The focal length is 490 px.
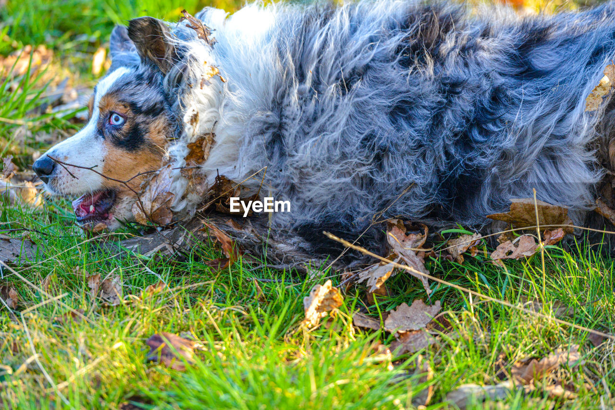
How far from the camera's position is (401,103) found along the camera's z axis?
255cm

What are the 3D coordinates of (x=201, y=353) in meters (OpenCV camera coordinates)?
(-0.40, 0.56, 1.87)

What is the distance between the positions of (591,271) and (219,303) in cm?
165

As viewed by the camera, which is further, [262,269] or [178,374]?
[262,269]

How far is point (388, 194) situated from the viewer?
258 cm

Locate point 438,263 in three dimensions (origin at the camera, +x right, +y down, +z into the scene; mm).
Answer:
(643, 288, 2420)

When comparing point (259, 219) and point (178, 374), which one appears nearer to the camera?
point (178, 374)

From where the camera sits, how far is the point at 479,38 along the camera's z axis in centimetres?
263

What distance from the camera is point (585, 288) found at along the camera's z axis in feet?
7.16

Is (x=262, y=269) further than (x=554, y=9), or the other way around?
(x=554, y=9)

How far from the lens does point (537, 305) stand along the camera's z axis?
2.12m

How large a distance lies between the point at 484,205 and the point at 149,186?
182cm

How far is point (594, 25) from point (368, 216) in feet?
5.24

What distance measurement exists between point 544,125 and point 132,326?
83.7 inches

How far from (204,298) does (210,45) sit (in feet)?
4.78

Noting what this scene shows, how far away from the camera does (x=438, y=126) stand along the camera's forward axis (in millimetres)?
2518

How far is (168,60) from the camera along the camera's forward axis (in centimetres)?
278

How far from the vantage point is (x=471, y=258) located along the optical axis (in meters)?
2.51

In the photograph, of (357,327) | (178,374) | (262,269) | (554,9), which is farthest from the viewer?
(554,9)

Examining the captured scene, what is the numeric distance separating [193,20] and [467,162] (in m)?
1.67

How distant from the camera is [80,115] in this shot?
433 centimetres

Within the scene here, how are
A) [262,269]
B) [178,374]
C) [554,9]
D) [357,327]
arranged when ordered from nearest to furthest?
[178,374] → [357,327] → [262,269] → [554,9]

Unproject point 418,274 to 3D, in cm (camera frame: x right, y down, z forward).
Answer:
(51, 32, 227)
